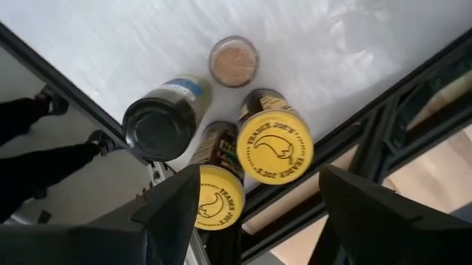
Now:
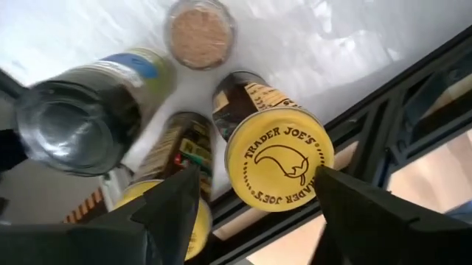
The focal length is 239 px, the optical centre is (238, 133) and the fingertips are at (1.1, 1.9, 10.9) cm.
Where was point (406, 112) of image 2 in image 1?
[399, 114]
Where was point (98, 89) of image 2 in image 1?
[172, 101]
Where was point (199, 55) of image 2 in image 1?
[233, 77]
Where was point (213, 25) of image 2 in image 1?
[243, 56]
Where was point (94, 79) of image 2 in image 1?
[167, 95]
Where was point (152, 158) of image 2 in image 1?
[199, 154]
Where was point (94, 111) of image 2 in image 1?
[171, 116]
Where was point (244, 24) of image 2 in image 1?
[264, 52]
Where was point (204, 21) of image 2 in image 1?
[237, 54]
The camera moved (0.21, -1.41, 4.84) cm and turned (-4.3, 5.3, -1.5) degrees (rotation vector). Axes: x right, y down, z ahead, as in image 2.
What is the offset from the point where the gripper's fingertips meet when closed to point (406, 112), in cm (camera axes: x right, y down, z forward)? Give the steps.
Same point in image 1: (399, 114)
Lens distortion: small
Without the rotation = (399, 114) rotated by (4.3, -5.3, 1.5) degrees = (370, 101)
Parallax in x = 370 - 406 = -36 px
Pixels from centre = 370 - 238 = 132 px
Depth = (focal length * move right - pixels from centre * move ahead) / parallax = (239 * 0.21 - 132 * 4.84) / (-36) = (50.19 - 638.88) / (-36) = -588.69 / (-36) = 16.4 cm
Right of the camera: about 11.7 cm
Down from the camera: about -1.5 cm
From the fingertips = (right, down, depth) - fingertips = (11.7, -1.5, 16.4) - (1.1, 1.9, 10.9) = (10.6, -3.4, 5.5) cm
Between the fingers? no
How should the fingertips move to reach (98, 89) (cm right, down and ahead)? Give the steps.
Same point in image 1: (172, 101)
Lens distortion: small
Without the rotation = (172, 101) rotated by (4.3, -5.3, 1.5) degrees = (148, 79)
Parallax in x = 148 - 98 = 50 px
Pixels from centre = 148 - 238 = -90 px
Depth = (focal length * move right - pixels from centre * move ahead) / parallax = (239 * 0.21 - (-90) * 4.84) / 50 = (50.19 - (-435.6)) / 50 = 485.79 / 50 = 9.7 cm
Right of the camera = (x - centre x) * depth / focal length = (98 - 238) * 9.7 / 239 = -5.7 cm
Down from the camera = (y - centre y) * depth / focal length = (89 - 133) * 9.7 / 239 = -1.8 cm
From the fingertips = (right, down, depth) - fingertips = (-5.7, -1.8, 9.7) - (1.1, 1.9, 10.9) = (-6.8, -3.7, -1.2) cm
Between the fingers? no
